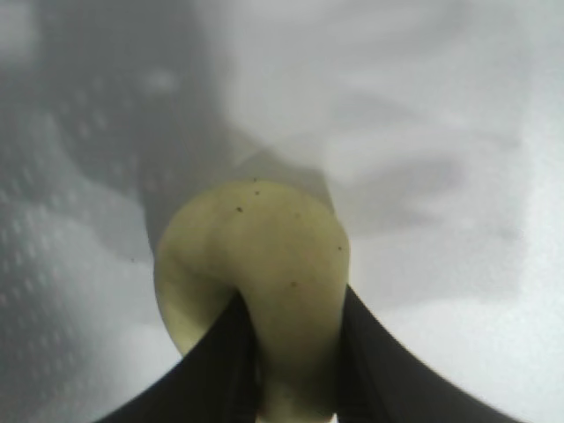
Q: Does the spot at pixel (x=454, y=283) fall at a range of less than 6 centimetres from the camera?
A: no
Q: Find the depth of the spot at pixel (x=507, y=369). I need it in centimetres. Roughly is fine. Write numbers in words.
A: fifteen centimetres
Q: is the camera less than 29 centimetres away from the spot at pixel (x=489, y=97)
A: yes
Q: I want to know how far the spot at pixel (x=101, y=143) is from the camera. I need it in centimetres. Roughly is fine. Write numbers in words.
A: fourteen centimetres
Q: Which of the spot at pixel (x=91, y=382) or the spot at pixel (x=440, y=241) is the shorter distance from the camera?
A: the spot at pixel (x=440, y=241)
Q: Checking: how far is the spot at pixel (x=331, y=47) from my camera right now in centimetres? Roughly is fine. Write numbers in words.
A: thirteen centimetres
